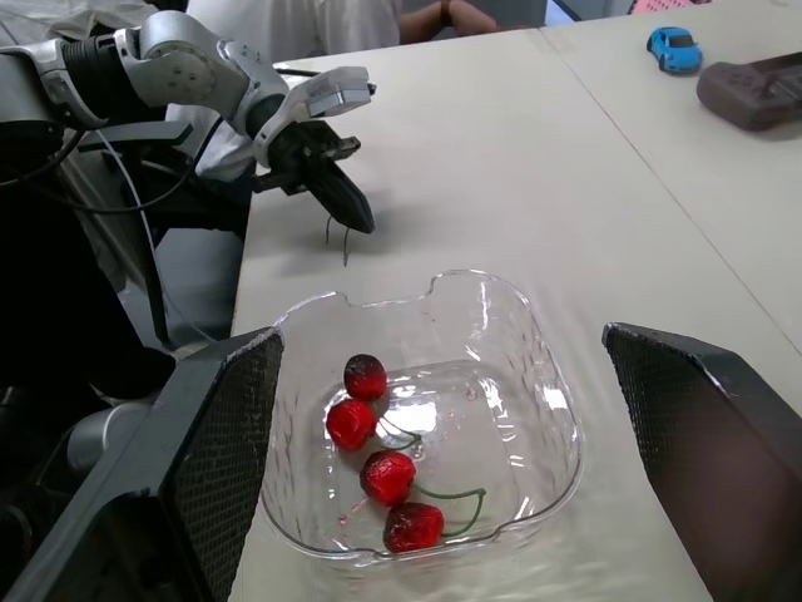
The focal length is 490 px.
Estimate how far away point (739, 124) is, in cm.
47.8
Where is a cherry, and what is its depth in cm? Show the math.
Pixel: (366, 376)
Endpoints: (365, 354), (365, 400)
Apparent span = 400 - 354 = 46 px
Real span: about 3.0 cm
Depth = focal length * real span / apparent span = 490 * 3.0 / 46 = 32.0 cm
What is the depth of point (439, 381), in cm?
33.2
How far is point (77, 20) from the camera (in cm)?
110.8
